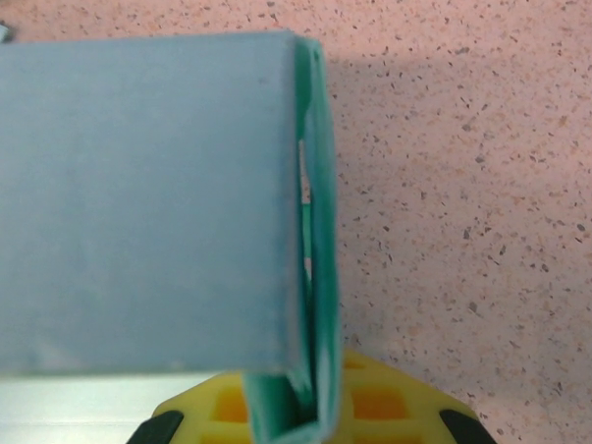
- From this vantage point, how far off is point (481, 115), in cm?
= 18.2
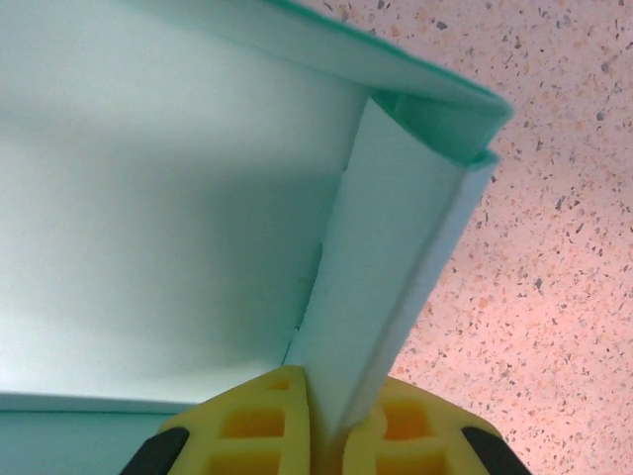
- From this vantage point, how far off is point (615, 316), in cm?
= 17.1
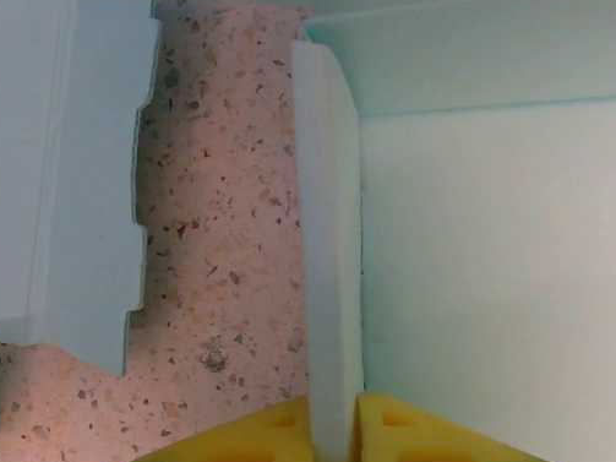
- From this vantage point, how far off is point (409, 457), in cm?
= 6.7
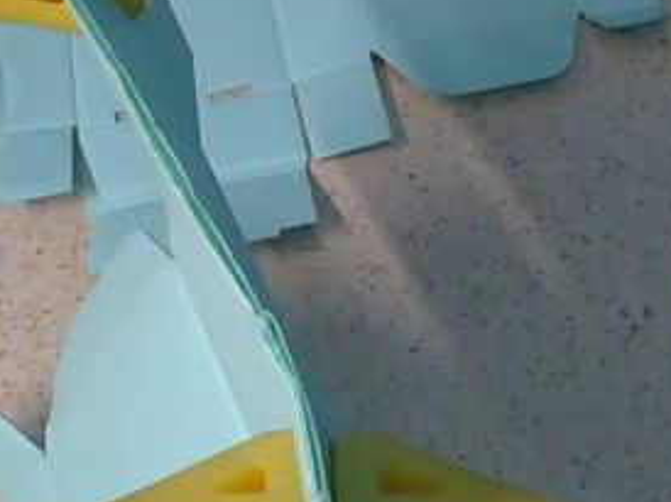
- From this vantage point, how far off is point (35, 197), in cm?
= 41.8
